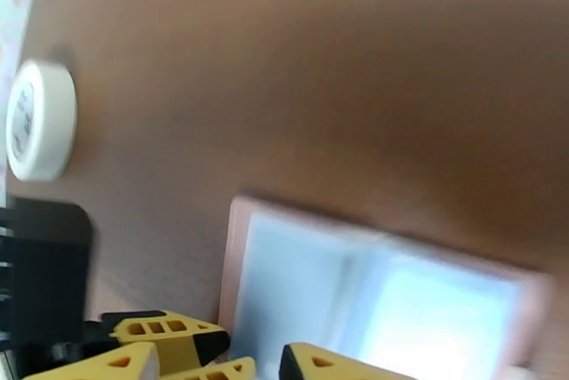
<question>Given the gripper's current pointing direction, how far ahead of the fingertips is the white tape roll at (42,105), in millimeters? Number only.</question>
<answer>221</answer>
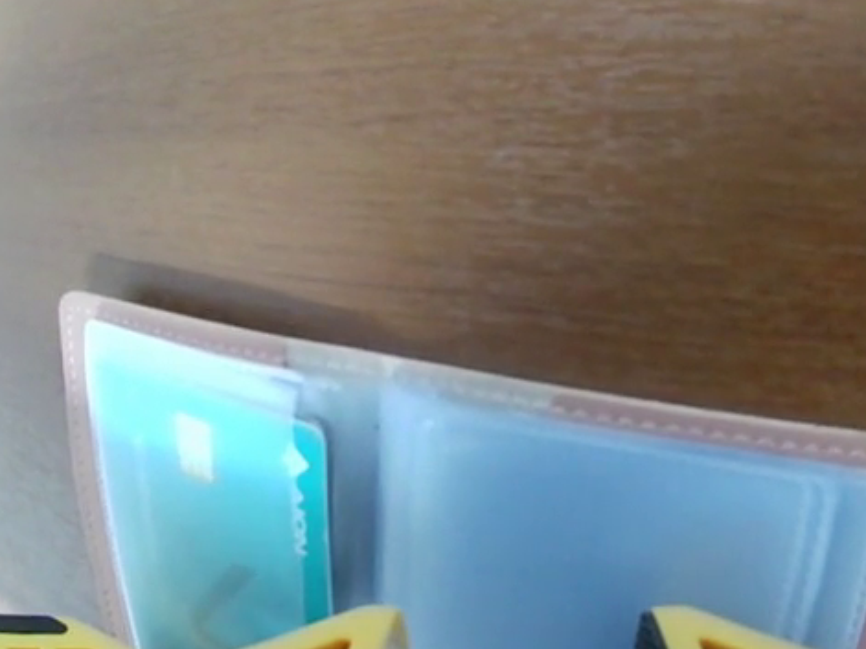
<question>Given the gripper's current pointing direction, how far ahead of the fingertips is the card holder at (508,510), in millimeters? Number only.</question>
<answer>16</answer>
